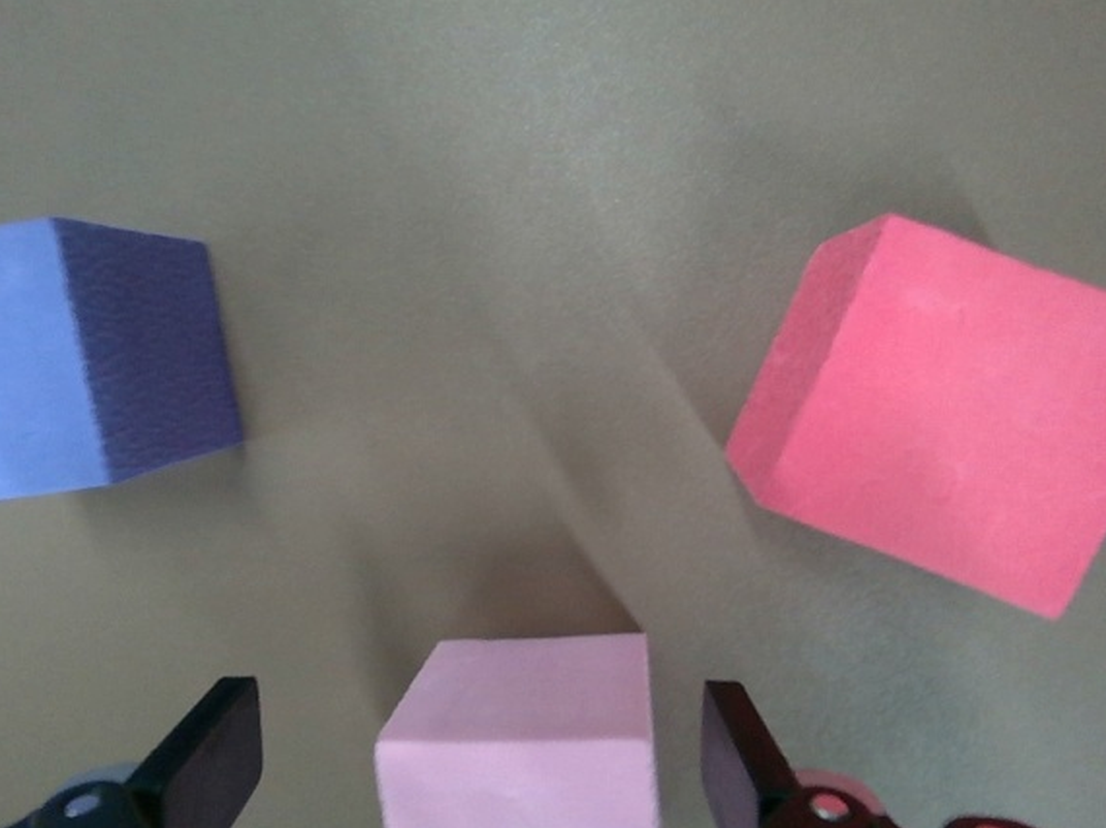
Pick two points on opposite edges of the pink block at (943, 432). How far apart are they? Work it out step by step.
Physical size ≈ 5.9 cm
Opposite edges: (896, 556), (1011, 258)
Apparent size = √((1011 - 896)² + (556 - 258)²) = 319 px
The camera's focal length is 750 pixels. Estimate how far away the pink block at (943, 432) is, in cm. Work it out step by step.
Distance from the camera = focal length × physical size / apparent size = 750 × 5.9 / 319 = 13.9 cm
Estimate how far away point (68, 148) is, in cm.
21.7
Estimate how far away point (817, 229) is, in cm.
19.4
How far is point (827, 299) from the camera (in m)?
0.160
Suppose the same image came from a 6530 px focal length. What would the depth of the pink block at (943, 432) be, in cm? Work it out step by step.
Distance from the camera = focal length × physical size / apparent size = 6530 × 5.9 / 319 = 120.8 cm
